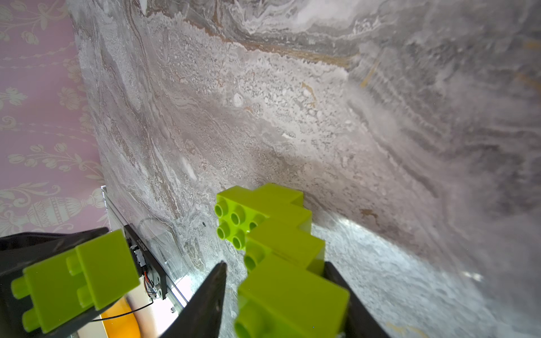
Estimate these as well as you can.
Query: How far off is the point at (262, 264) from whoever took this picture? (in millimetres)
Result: 74 mm.
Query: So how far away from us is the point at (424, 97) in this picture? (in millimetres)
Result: 84 mm.
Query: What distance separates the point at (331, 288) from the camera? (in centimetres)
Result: 6.5 cm.
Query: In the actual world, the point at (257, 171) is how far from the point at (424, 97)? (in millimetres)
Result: 112 mm.
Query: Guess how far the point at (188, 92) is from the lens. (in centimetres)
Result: 19.5 cm.
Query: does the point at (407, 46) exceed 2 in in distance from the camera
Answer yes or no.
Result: Yes.
